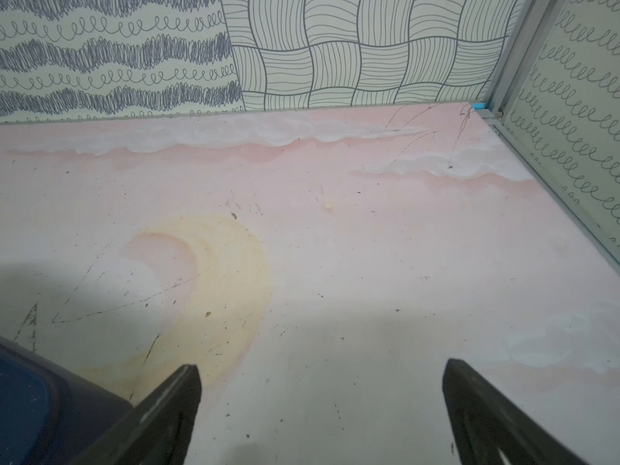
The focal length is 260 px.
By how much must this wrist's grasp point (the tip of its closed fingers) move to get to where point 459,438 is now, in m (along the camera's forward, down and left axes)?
(-0.011, 0.014, -0.045)

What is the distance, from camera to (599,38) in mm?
270

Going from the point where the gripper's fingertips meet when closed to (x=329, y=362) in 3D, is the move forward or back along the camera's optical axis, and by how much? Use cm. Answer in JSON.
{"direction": "forward", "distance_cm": 7.2}

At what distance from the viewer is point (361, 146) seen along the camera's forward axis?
1.033 ft

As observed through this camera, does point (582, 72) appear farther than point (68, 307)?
Yes

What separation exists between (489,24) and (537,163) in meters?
0.191

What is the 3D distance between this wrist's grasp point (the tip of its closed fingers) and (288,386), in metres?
0.077

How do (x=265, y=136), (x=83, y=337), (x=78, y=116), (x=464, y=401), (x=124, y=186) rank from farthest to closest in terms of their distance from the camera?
(x=78, y=116)
(x=265, y=136)
(x=124, y=186)
(x=83, y=337)
(x=464, y=401)

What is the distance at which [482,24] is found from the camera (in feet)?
1.119

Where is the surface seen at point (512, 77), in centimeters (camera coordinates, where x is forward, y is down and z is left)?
(36.9, -21.2, -29.8)

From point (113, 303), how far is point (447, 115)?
42.0 centimetres

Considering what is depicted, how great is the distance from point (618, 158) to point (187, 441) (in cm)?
42.7

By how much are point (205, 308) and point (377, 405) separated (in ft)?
0.425

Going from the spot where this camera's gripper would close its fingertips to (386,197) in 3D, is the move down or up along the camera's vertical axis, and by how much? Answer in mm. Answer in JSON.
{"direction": "up", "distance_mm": 82}

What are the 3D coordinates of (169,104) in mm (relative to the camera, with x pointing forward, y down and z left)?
(401, -183, 213)

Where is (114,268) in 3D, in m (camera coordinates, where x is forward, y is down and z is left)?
(0.220, 0.027, 0.160)

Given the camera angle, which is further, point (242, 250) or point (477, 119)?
point (477, 119)

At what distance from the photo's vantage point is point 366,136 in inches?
12.95

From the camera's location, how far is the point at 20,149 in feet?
1.103

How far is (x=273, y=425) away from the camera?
0.488 feet

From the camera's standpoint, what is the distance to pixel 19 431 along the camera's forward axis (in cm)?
10.5

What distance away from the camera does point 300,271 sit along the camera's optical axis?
210mm

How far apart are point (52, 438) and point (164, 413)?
74mm

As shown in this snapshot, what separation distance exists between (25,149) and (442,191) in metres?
0.500

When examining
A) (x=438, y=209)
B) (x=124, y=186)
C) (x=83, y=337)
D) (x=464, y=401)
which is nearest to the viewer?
(x=464, y=401)

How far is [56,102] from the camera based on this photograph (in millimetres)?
395

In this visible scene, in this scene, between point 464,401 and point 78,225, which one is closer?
point 464,401
